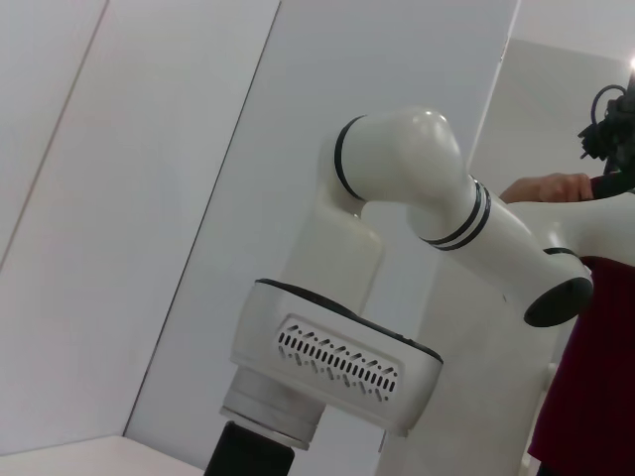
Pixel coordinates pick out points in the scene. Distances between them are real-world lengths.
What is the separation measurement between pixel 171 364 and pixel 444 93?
0.630 m

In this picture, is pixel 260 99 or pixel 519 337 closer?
pixel 260 99

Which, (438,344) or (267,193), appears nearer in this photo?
(267,193)

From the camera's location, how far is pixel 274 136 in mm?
1025

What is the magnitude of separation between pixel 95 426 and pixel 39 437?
12.4 cm

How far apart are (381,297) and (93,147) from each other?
491 millimetres

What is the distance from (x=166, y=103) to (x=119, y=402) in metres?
0.456

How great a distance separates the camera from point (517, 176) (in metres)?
1.976

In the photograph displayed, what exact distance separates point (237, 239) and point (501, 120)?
1326 millimetres

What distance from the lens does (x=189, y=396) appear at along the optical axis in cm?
97.0

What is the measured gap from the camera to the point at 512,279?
518mm

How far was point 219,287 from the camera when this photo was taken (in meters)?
0.994

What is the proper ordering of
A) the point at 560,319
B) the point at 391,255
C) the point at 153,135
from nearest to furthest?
the point at 560,319, the point at 153,135, the point at 391,255

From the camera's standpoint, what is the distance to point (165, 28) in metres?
0.775

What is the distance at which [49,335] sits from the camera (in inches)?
28.79

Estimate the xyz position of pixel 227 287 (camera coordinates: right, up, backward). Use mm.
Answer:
(-137, -77, -993)

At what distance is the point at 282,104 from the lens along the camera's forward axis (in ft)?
3.387

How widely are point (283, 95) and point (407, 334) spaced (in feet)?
1.480

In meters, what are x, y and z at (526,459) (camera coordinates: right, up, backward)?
(0.631, -0.644, -1.790)

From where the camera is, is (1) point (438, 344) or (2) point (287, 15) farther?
(1) point (438, 344)

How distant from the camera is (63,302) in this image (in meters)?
0.739

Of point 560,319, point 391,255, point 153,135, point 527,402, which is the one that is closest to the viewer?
point 560,319

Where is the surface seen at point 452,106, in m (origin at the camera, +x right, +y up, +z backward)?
(0.234, 0.221, -1.001)
